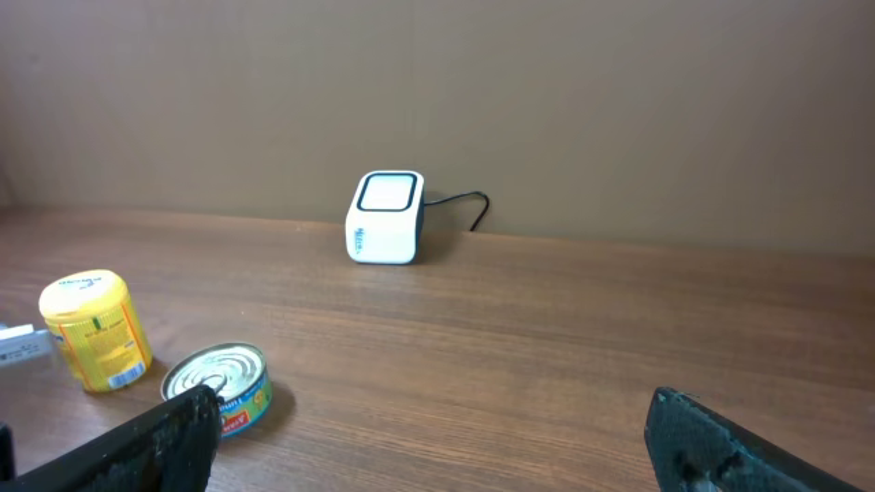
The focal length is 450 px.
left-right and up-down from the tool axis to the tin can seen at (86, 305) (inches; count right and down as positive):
[-11, 4]
